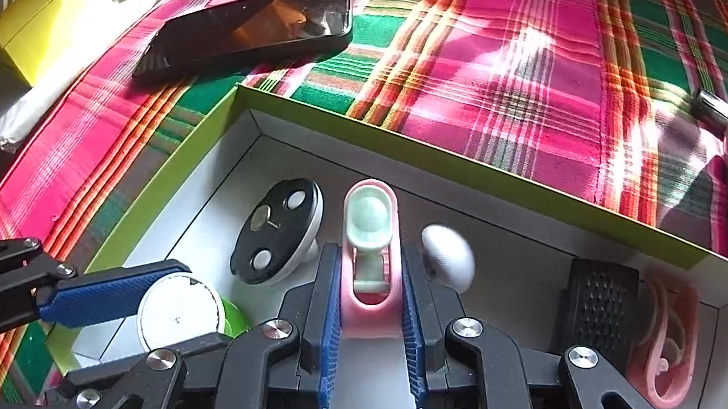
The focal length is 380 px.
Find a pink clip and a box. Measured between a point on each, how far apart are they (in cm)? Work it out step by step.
Pink clip: at (374, 312), depth ≈ 10.0 cm
Box: at (65, 8), depth ≈ 29.7 cm
Gap in the image plane ≈ 39.4 cm
Depth gap = 29.7 − 10.0 = 19.7 cm
Total distance = √(gap in the image plane² + depth gap²) = √(39.4² + 19.7²) = 44.1 cm
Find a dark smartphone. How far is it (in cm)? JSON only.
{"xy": [298, 23], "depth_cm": 22.9}
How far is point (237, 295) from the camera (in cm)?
14.1
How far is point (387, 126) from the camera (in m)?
0.182
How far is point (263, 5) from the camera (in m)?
0.253
